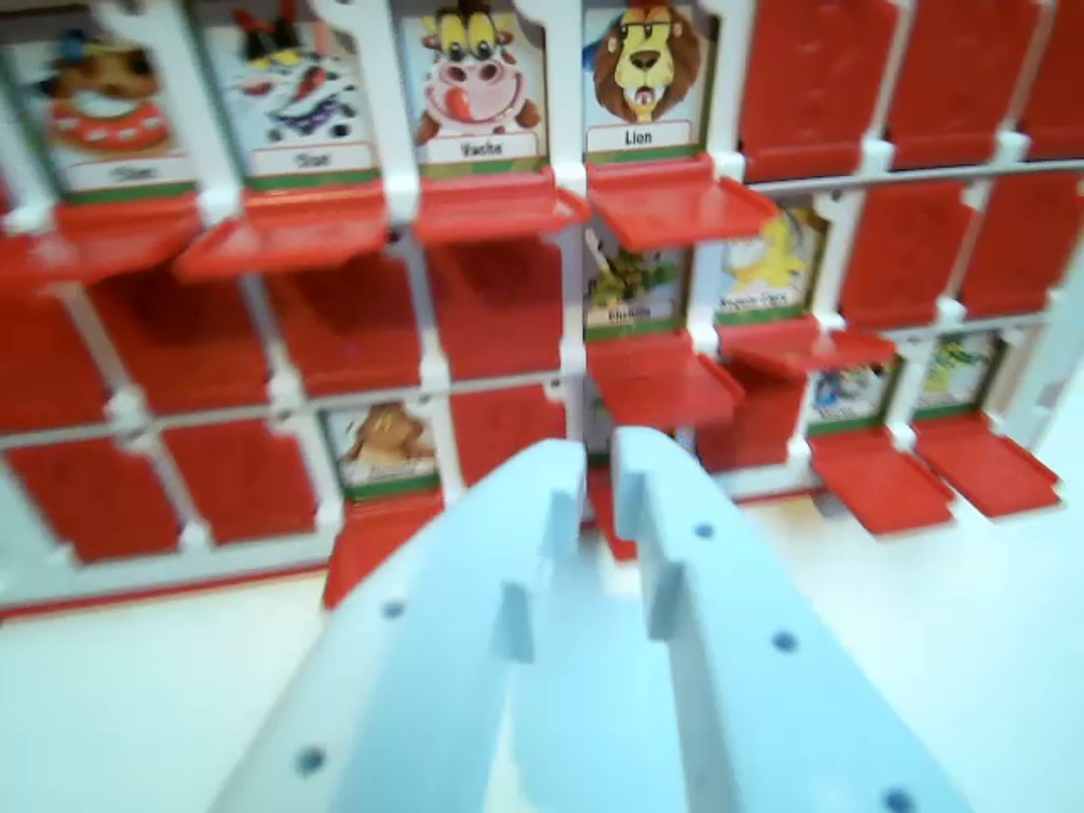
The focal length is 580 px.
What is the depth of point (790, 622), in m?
0.065
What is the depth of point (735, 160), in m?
0.112
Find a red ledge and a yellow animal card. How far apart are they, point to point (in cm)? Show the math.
Red ledge: pixel (664, 381), depth ≈ 12.2 cm
Yellow animal card: pixel (771, 263), depth ≈ 13.6 cm
Offset in the image plane ≈ 3.9 cm
Depth offset = 13.6 - 12.2 = 1.4 cm
Distance = √(offset in the image plane² + depth offset²) = √(3.9² + 1.4²) = 4.1 cm
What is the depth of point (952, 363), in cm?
16.3
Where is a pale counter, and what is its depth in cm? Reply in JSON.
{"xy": [136, 696], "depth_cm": 15.3}
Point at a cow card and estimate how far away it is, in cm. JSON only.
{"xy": [478, 85], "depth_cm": 10.5}
